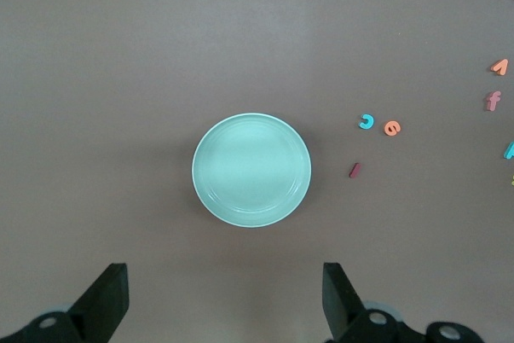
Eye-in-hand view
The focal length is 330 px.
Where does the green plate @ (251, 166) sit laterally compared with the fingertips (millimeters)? right 16 mm
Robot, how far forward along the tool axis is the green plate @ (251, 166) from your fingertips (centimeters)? about 40.4 cm
